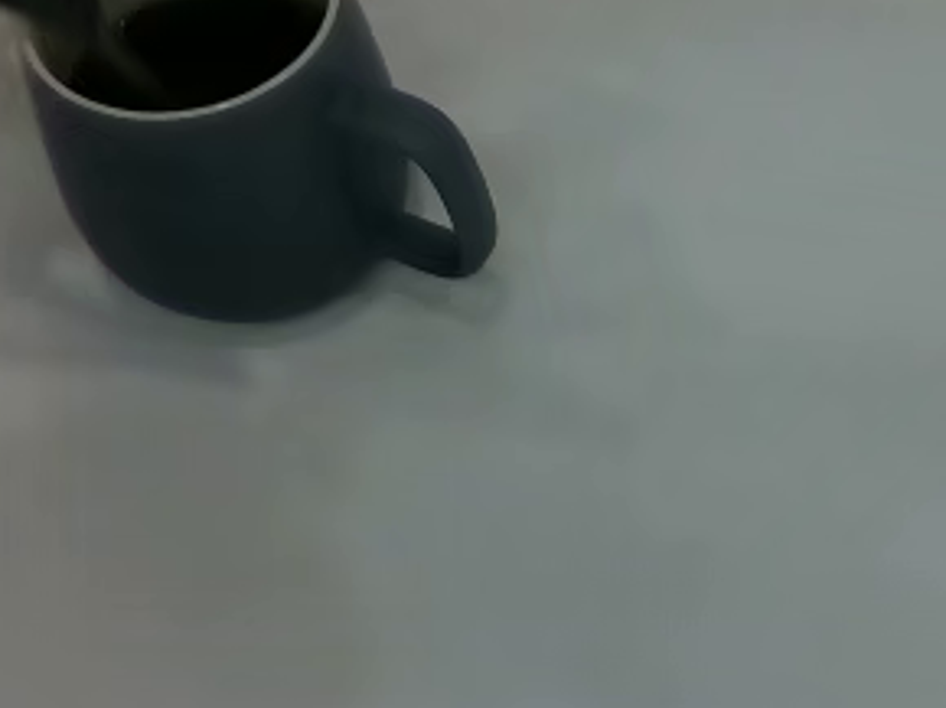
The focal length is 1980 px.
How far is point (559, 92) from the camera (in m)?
0.62
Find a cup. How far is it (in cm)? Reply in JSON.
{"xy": [256, 203], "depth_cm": 53.0}
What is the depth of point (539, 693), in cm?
51.4
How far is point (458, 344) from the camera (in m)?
0.57
